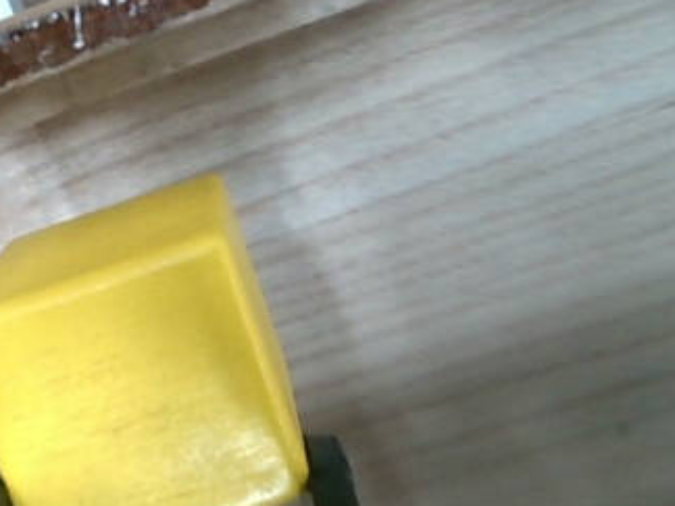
Compute the depth of the yellow block located at (128, 369) in camera coordinates. [cm]
Answer: 13.6 centimetres
Compute the depth of the spot at pixel (461, 257) in camera coordinates. [cm]
Answer: 24.2 centimetres
Compute the depth of the spot at pixel (619, 200) in camera coordinates. [cm]
Answer: 24.3 centimetres
Compute the depth of the spot at pixel (605, 344) in camera coordinates. [cm]
Answer: 26.2 centimetres
Compute the depth of the spot at pixel (17, 311) in camera coordinates. [cm]
Answer: 13.1 centimetres
Compute the depth of the spot at pixel (567, 57) in camera coordinates. [cm]
Answer: 22.5 centimetres
Could you estimate how far the spot at pixel (23, 28) is from the camera, in cm?
Answer: 13.1 centimetres
I'd like the distance from the camera to the spot at pixel (588, 1). [cm]
Answer: 22.0 centimetres
